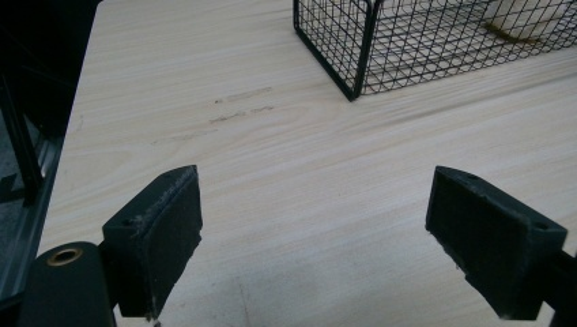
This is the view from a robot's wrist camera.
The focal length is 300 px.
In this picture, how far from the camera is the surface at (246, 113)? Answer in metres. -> around 0.247 metres
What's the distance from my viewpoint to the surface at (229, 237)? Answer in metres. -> around 0.174 metres
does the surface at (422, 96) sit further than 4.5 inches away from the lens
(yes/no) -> yes
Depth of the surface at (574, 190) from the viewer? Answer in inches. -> around 7.2 inches
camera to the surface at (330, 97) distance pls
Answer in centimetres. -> around 25.6 centimetres
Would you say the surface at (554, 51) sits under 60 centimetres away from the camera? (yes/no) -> yes
